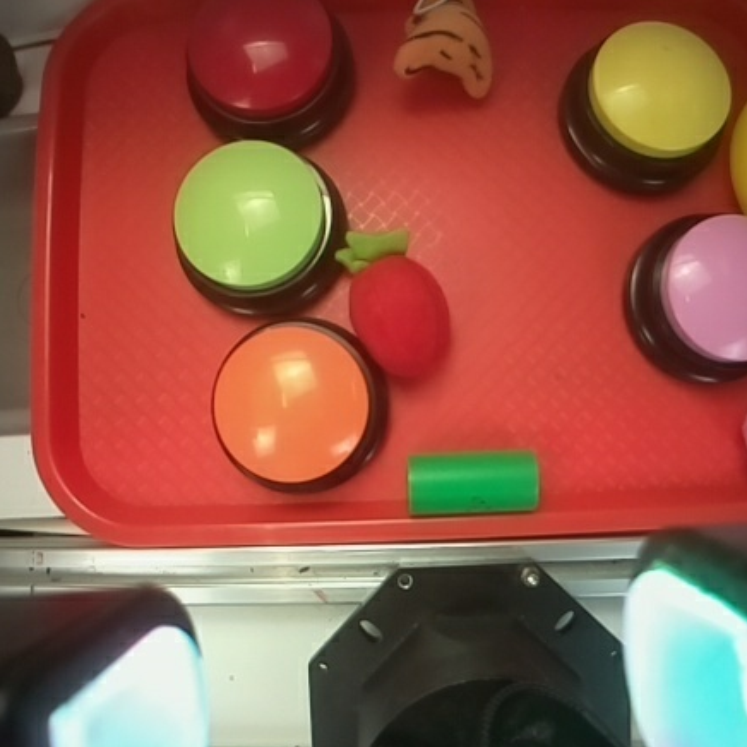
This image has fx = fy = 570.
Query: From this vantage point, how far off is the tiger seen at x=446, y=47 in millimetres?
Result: It's 262 millimetres away.
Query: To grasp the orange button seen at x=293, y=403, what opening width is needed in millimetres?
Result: Somewhere near 83 millimetres.
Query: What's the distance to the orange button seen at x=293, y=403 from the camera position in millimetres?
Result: Looks like 263 millimetres.
